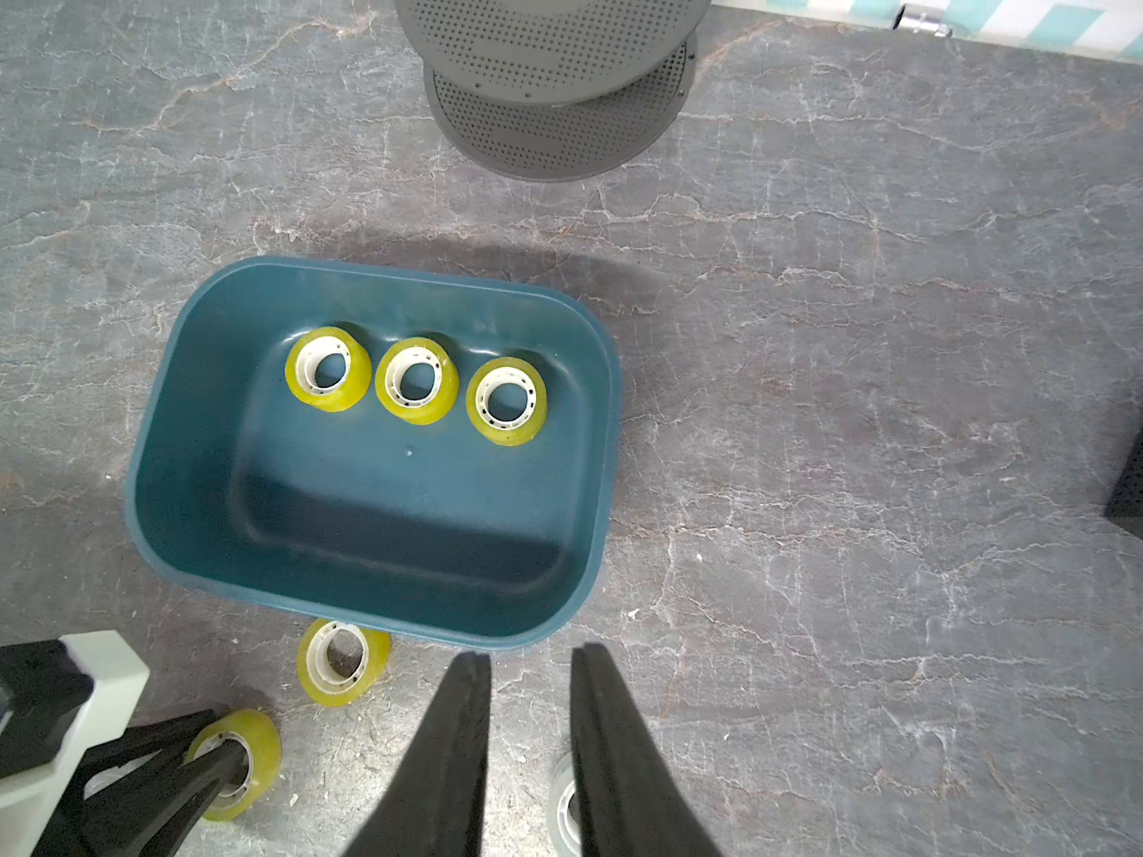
closest to lens, the tape roll located at x=509, y=433 or the grey spool located at x=538, y=144 = The tape roll
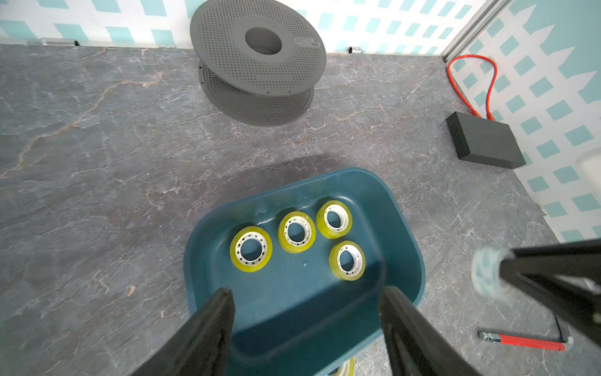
closest to lens, the yellow roll located at x=297, y=217 or the grey spool located at x=257, y=44 = The yellow roll
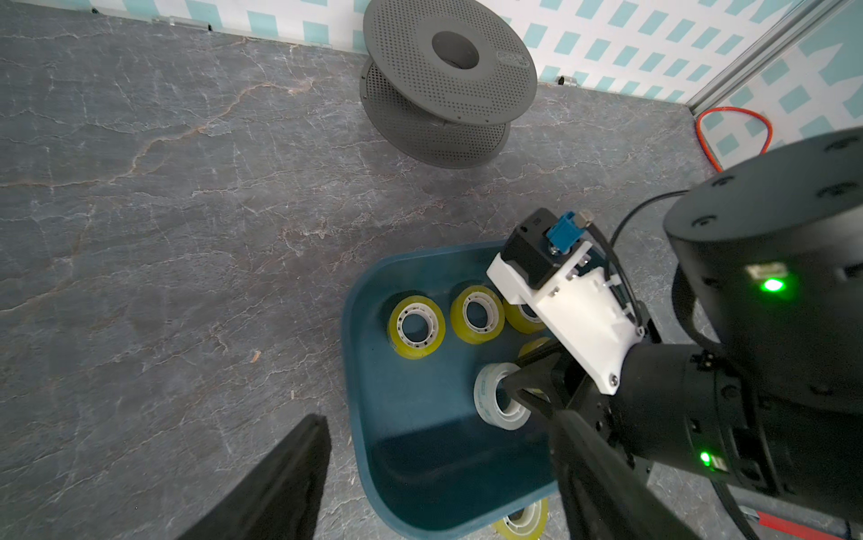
closest to lens, the white roll located at x=510, y=419 or the grey spool located at x=447, y=145 = The white roll
